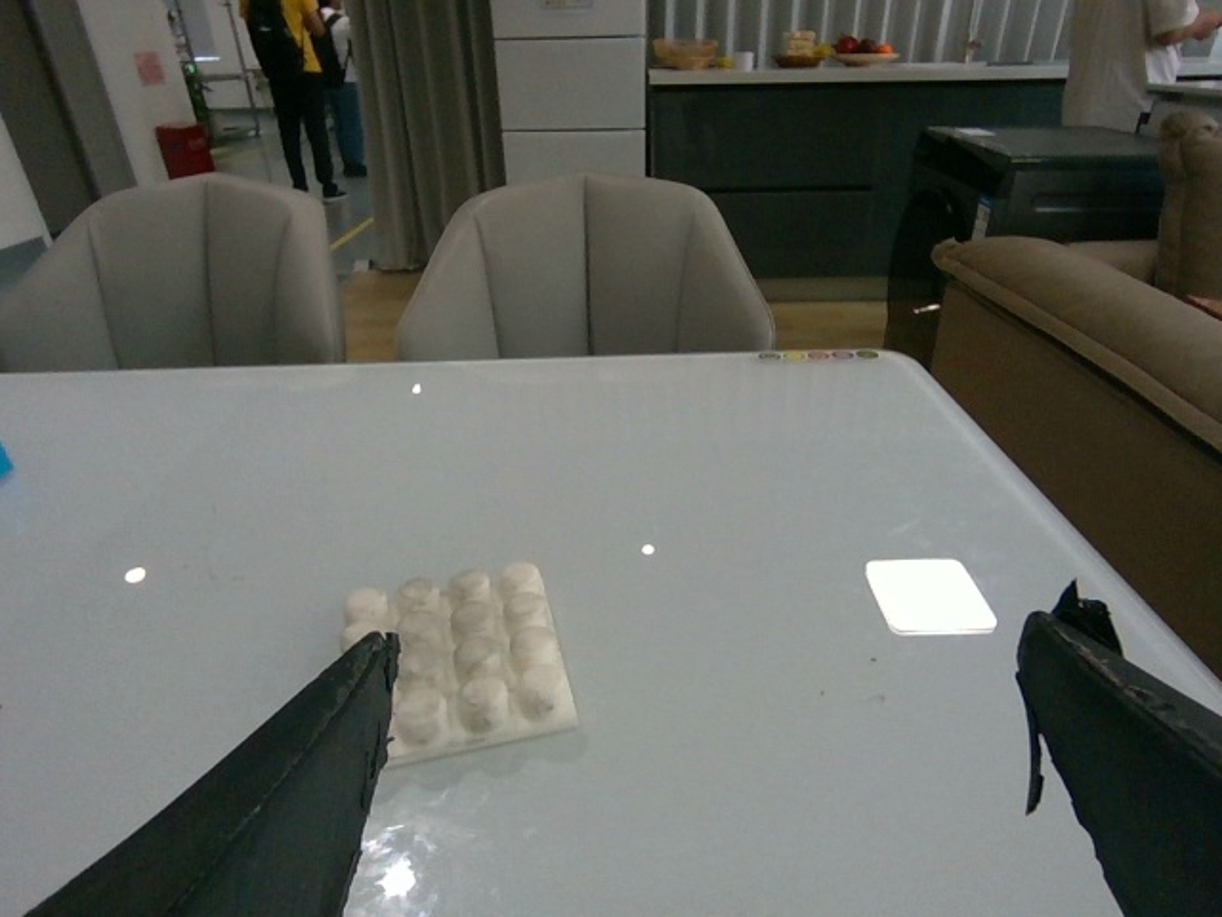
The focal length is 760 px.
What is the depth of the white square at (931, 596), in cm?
52.4
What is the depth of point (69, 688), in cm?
43.3
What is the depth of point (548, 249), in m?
1.007
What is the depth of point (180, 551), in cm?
56.1
